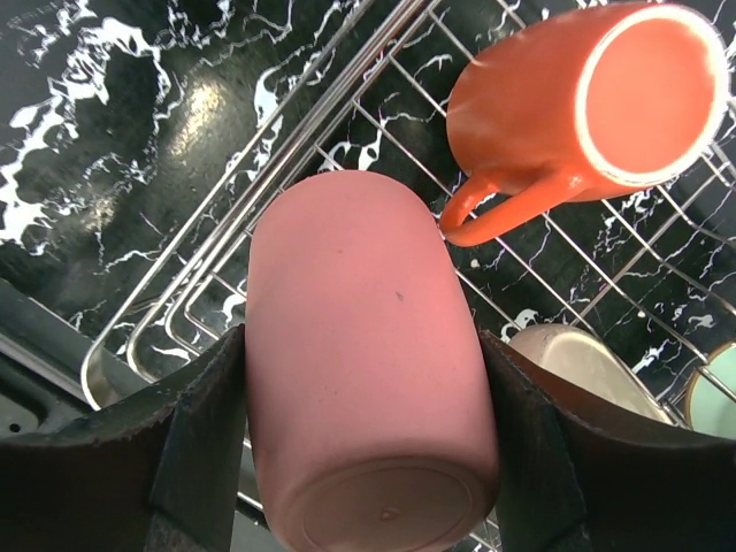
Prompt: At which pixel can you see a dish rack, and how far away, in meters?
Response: (288, 150), 0.261m

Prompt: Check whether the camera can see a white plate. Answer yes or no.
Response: no

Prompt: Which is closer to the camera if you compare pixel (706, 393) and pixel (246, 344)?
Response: Going with pixel (246, 344).

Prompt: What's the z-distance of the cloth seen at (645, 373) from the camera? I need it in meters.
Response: I don't see the cloth anywhere in the frame.

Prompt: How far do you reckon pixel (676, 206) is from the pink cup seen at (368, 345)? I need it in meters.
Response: Roughly 0.303m.

